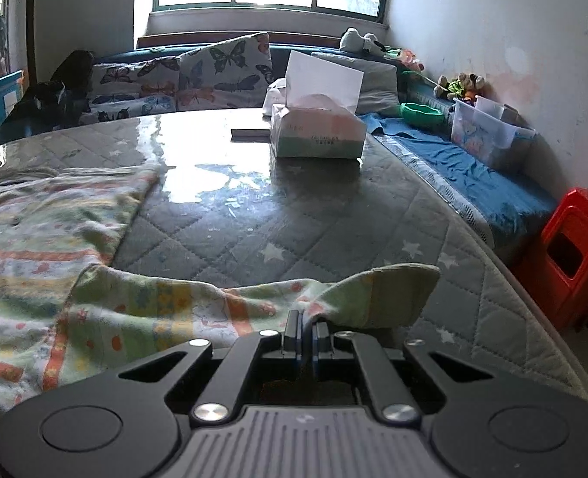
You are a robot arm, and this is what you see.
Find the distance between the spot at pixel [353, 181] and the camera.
0.381 metres.

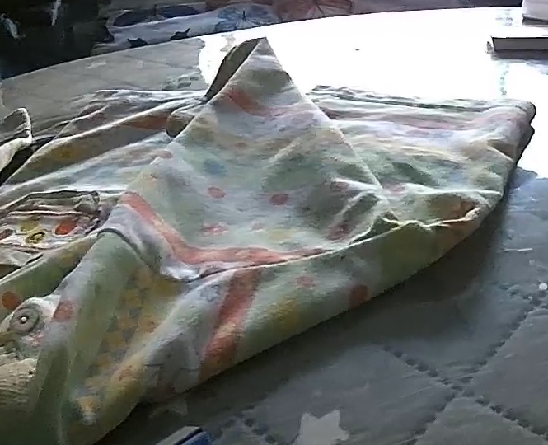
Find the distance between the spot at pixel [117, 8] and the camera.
1.904 metres.

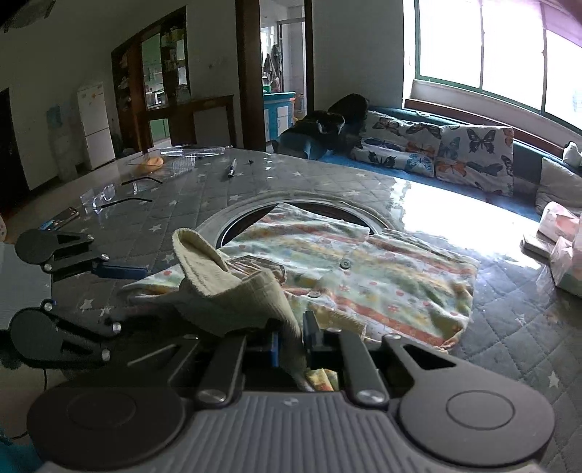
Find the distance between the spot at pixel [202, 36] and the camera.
2.242 metres.

